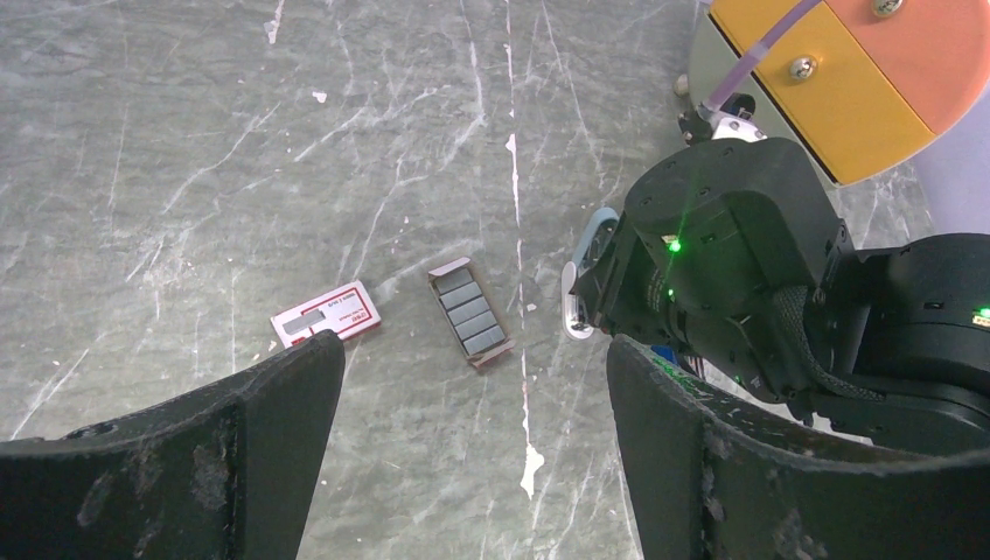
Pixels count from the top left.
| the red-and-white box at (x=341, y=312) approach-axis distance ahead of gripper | 13.3 cm |
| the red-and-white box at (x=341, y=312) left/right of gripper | Left |
